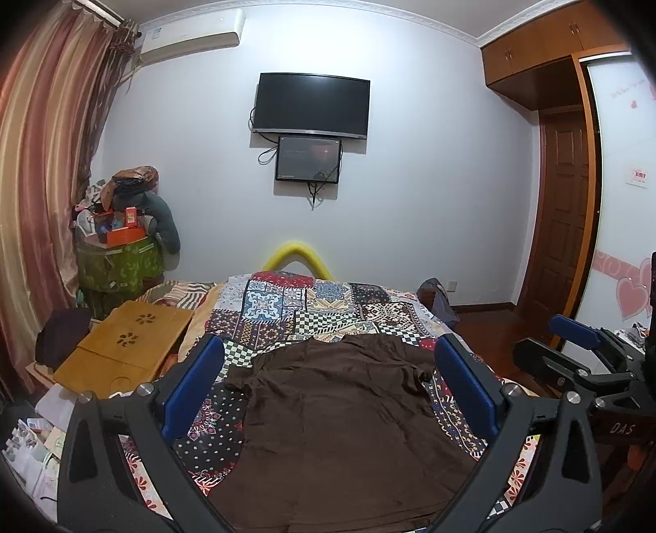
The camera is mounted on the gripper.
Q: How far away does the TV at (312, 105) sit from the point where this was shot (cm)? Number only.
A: 134.9
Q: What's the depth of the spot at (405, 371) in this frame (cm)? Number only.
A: 46.8
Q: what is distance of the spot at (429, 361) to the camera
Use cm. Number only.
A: 50.7
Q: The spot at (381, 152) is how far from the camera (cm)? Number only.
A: 155.3
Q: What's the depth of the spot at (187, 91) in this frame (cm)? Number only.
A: 126.0
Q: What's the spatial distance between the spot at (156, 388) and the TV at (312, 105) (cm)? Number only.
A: 164.7
